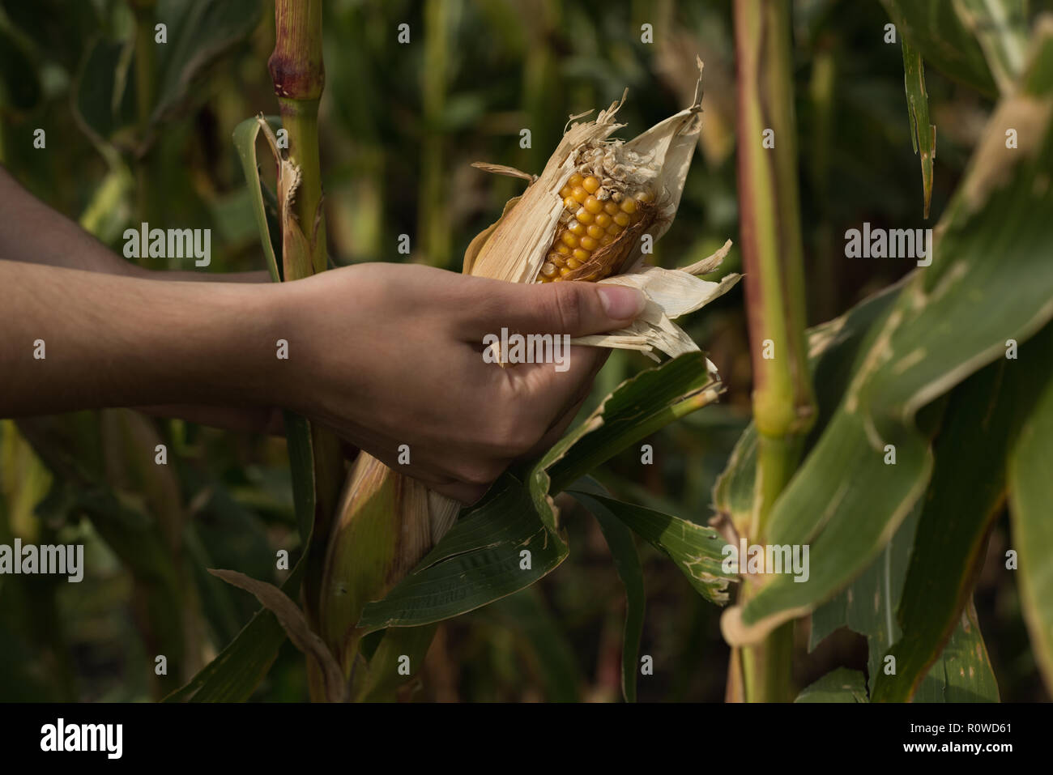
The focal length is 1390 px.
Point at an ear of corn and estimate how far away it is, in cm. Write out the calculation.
Location: (532, 249)
Edge pixels: (321, 623), (701, 63)
Apparent span = sqrt((701 - 321)**2 + (623 - 63)**2) = 677 px
Real span ~ 30.0 cm
Distance from the camera = focal length * real span / apparent span = 1390 * 30.0 / 677 = 61.6 cm
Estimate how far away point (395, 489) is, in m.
0.61
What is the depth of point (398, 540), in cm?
61.9
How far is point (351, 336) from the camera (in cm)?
55.9
